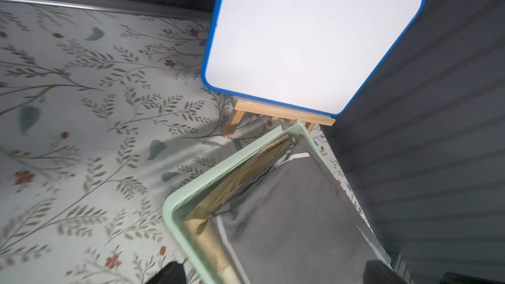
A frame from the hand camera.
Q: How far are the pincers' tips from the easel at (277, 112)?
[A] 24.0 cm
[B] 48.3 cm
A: [A] 24.0 cm
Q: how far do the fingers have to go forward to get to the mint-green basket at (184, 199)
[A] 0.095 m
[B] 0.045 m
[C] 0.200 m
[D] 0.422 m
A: [A] 0.095 m
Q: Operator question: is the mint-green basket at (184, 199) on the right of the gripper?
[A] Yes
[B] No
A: [B] No
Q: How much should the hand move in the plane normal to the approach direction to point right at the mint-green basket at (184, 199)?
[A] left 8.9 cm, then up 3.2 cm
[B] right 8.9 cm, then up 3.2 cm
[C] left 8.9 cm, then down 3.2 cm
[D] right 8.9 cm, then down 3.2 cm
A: [C] left 8.9 cm, then down 3.2 cm
